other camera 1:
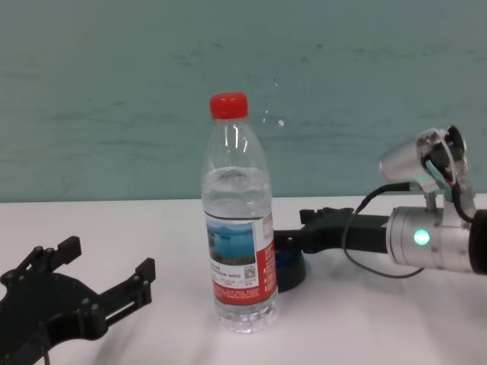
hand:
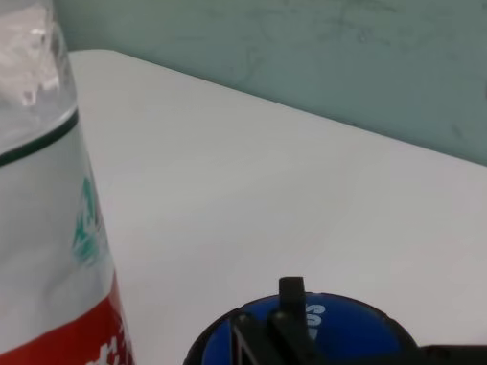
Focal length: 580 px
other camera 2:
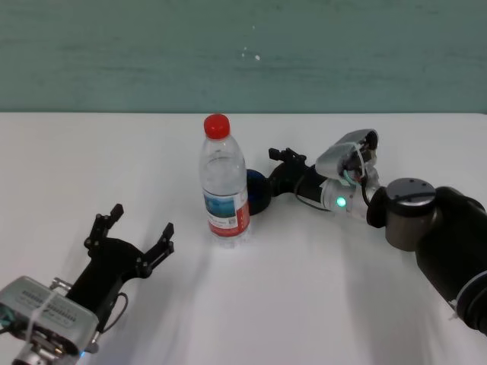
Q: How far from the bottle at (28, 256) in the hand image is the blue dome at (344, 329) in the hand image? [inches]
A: 4.3 inches
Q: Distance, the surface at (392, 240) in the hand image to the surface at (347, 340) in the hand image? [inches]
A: 5.3 inches
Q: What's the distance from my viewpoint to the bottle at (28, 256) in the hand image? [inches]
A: 4.4 inches
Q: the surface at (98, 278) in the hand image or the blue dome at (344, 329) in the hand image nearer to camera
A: the surface at (98, 278) in the hand image
